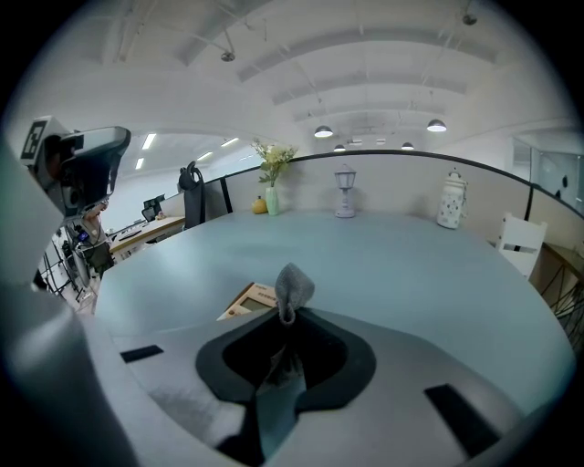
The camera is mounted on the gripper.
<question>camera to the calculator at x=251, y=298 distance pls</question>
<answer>15.7 cm</answer>
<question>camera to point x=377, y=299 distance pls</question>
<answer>15.5 cm</answer>
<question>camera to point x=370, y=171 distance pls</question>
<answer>47.7 cm</answer>
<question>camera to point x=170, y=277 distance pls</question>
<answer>24.6 cm</answer>
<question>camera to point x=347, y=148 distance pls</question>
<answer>486.7 cm</answer>
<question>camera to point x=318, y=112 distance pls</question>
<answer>372.1 cm</answer>
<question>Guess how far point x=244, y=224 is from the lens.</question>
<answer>54.9 cm</answer>
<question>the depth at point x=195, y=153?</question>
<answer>449.6 cm</answer>
